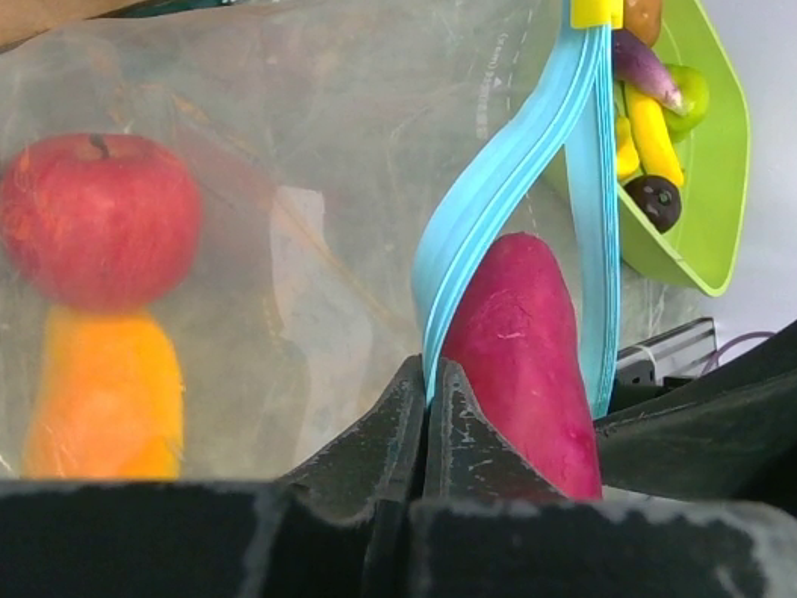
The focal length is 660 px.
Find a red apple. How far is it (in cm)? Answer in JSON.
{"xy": [99, 203], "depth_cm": 25.9}
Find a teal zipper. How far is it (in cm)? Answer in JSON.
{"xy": [566, 112], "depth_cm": 13.0}
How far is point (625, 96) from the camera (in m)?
0.68
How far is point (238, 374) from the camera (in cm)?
37.3
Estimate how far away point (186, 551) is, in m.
0.03
